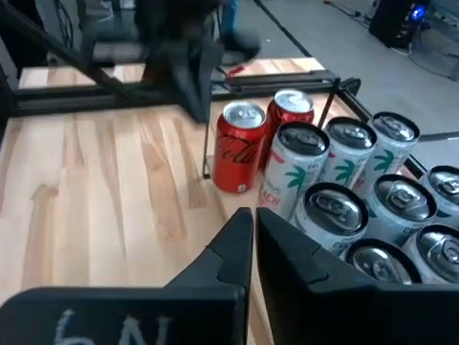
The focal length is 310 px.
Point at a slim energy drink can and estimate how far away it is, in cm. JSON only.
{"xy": [300, 147], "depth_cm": 30.6}
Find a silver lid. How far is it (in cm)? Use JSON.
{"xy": [243, 114], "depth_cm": 38.9}
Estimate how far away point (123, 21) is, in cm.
26.9
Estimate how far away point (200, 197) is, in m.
0.502
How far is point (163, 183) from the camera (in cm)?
51.5
